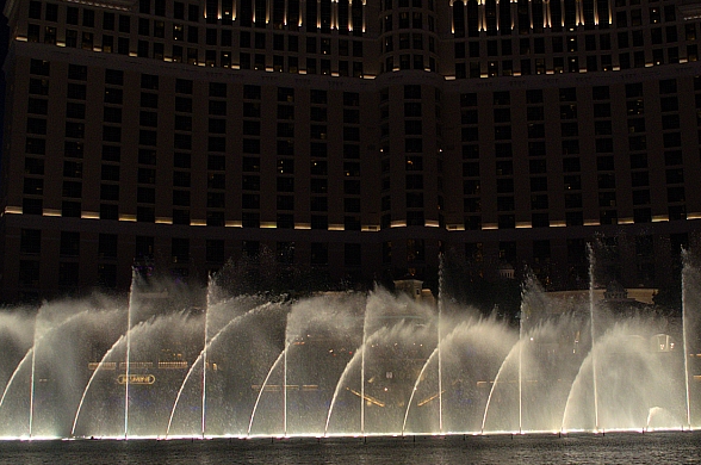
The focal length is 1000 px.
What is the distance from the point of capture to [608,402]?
63936 mm

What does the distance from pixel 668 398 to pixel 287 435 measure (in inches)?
1309

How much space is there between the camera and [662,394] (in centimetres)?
7324

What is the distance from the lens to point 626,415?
61.7m

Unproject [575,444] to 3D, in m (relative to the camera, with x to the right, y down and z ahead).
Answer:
(9.72, 9.16, 43.07)

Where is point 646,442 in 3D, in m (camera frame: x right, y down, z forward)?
(12.87, 9.15, 43.12)

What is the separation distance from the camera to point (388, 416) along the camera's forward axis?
69.3 meters

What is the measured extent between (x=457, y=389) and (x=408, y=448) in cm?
3228

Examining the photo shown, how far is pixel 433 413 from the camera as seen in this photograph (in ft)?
220

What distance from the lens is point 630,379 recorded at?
70.1 metres

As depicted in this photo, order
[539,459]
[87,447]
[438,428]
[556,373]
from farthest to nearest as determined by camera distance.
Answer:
1. [556,373]
2. [438,428]
3. [87,447]
4. [539,459]

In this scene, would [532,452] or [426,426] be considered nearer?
[532,452]

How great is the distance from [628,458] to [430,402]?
35859 mm

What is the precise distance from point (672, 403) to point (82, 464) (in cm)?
4856

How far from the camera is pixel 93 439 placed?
5163 centimetres

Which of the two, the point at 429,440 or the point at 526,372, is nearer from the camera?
the point at 429,440

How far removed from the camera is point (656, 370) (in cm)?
7824

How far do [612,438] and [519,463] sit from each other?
13.6 meters

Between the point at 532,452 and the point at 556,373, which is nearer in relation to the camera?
the point at 532,452

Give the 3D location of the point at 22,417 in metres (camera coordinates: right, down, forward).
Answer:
(-20.50, 11.61, 64.22)

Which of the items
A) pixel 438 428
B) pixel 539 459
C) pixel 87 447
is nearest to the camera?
pixel 539 459

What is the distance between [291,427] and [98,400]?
24.0 metres

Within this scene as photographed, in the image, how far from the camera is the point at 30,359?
78528 millimetres
